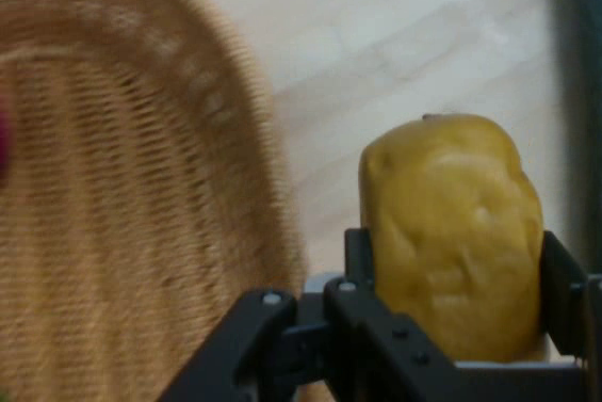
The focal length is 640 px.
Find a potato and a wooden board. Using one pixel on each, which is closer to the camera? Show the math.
Potato: at (453, 231), depth ≈ 15.4 cm
Wooden board: at (405, 9), depth ≈ 35.4 cm
Compare the depths: 15.4 < 35.4
Closer: potato
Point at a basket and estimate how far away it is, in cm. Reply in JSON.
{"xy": [118, 211], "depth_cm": 33.2}
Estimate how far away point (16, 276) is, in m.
0.323
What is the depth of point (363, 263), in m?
0.153
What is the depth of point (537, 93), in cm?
35.3
